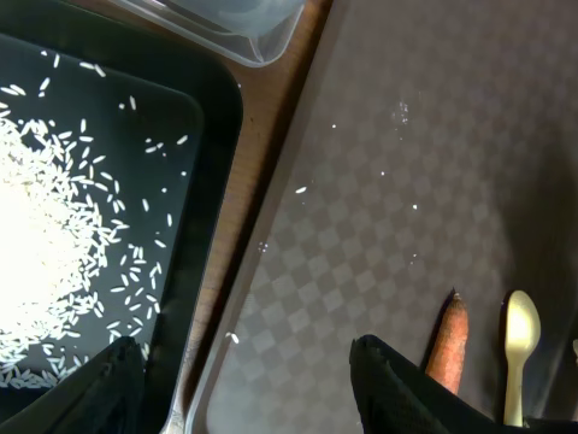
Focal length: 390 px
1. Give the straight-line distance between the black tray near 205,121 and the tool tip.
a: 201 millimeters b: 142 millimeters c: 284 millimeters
b
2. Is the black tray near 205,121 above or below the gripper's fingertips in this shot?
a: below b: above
b
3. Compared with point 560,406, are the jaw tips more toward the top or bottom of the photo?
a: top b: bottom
a
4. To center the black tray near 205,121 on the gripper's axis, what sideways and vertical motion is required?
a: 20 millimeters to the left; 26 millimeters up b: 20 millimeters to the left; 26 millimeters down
a
